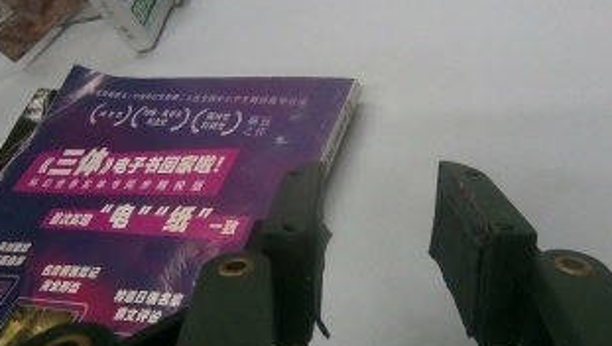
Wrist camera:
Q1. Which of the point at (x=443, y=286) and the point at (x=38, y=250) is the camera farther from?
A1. point at (x=38, y=250)

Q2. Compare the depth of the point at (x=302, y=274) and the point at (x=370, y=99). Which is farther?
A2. point at (x=370, y=99)

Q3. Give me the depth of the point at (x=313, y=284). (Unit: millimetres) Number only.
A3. 76

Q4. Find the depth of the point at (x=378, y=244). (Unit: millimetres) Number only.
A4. 150

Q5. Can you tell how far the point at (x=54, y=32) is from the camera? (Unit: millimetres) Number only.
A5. 362

